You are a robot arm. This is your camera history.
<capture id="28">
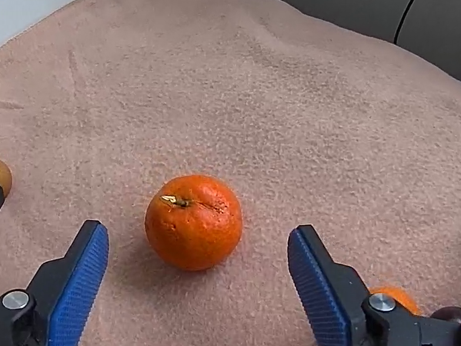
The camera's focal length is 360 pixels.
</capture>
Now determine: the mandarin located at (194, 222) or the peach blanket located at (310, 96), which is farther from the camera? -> The peach blanket.
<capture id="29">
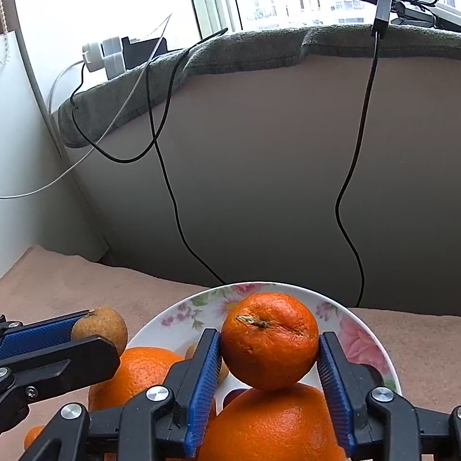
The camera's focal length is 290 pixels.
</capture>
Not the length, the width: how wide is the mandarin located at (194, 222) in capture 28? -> 3.9 cm.
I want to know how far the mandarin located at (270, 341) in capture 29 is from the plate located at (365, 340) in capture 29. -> 7.9 cm.
